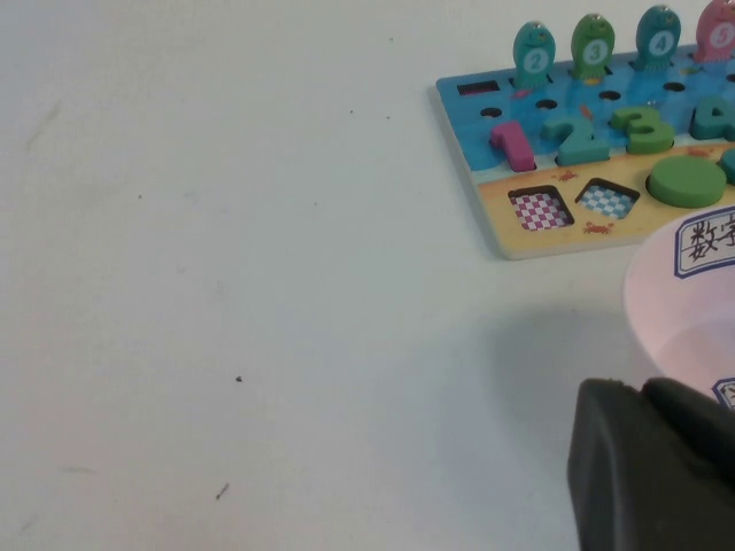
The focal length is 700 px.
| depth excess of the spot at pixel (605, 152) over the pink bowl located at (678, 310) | 9.7 centimetres |
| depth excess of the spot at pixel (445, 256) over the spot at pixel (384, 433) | 7.4 centimetres |
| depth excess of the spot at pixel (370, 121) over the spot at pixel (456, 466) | 19.5 centimetres |
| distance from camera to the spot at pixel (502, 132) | 39.9 centimetres |
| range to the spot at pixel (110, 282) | 35.2 centimetres |
